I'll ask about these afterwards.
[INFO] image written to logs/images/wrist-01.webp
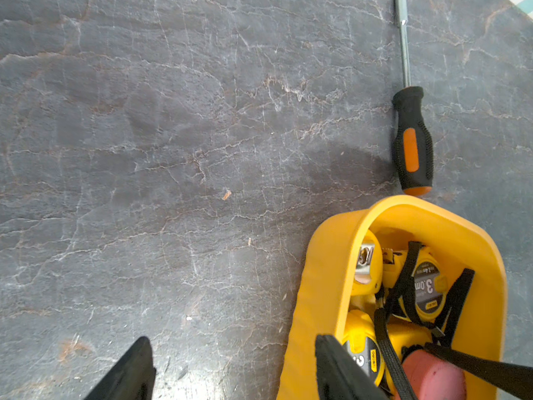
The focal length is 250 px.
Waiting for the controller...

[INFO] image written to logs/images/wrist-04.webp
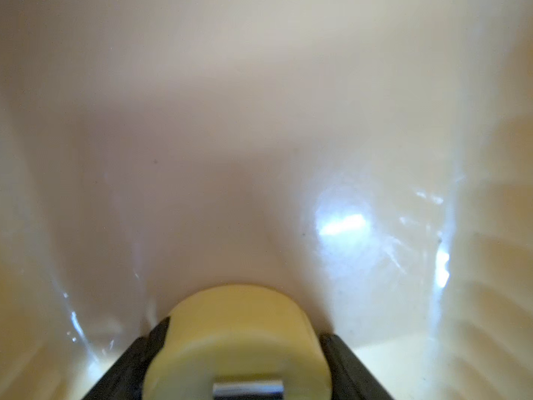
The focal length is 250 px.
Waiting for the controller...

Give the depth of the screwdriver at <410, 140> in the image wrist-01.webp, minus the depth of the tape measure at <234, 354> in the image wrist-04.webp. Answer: 166 mm
